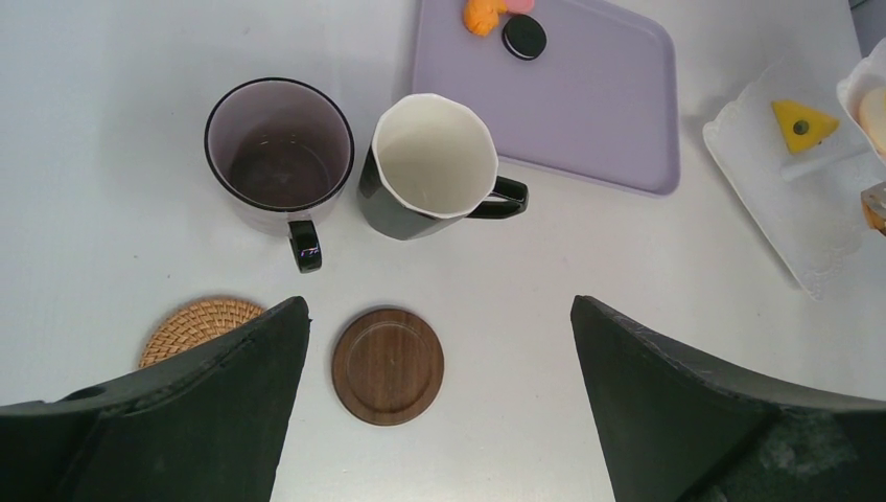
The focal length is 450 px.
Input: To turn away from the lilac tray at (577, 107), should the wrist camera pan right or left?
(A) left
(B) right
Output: A
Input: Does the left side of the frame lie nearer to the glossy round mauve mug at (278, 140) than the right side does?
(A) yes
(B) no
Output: A
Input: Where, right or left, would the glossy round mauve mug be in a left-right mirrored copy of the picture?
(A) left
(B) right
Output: B
